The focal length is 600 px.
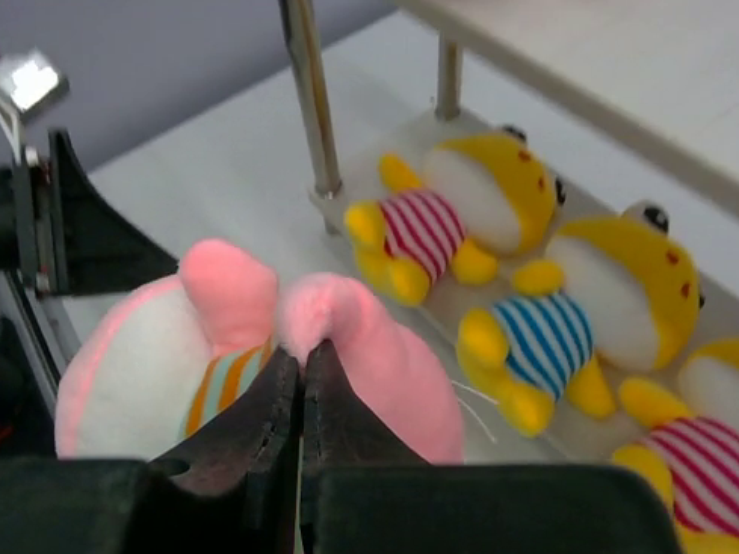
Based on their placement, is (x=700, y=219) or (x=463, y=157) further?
(x=700, y=219)

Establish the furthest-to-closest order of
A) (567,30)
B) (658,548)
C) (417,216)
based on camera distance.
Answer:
(417,216), (567,30), (658,548)

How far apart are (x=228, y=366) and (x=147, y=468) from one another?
156 mm

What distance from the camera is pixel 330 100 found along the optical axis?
0.774 meters

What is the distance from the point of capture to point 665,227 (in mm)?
467

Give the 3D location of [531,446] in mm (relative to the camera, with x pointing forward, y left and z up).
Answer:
(508, -134, -141)

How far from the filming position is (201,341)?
0.643ft

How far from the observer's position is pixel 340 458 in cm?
7.8

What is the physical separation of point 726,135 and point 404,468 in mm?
226

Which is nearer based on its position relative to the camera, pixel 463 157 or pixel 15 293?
pixel 463 157

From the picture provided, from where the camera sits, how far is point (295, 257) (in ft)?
2.091

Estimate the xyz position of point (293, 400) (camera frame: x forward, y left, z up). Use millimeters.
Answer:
(103, 13, -21)

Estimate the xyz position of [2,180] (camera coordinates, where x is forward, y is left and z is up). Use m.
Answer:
(0.348, 0.225, 0.059)

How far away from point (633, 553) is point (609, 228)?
1.455ft

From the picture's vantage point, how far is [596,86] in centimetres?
23.5

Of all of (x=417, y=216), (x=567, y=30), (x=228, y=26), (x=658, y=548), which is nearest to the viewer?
(x=658, y=548)

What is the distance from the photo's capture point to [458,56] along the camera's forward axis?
0.586 metres

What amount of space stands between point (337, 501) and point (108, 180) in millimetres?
777

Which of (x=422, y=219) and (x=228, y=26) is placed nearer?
(x=422, y=219)

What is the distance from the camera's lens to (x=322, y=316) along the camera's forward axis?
0.466 ft

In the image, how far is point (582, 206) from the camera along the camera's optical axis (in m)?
0.545

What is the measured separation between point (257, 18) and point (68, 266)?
55.4 cm

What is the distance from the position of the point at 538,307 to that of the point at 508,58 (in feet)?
0.685
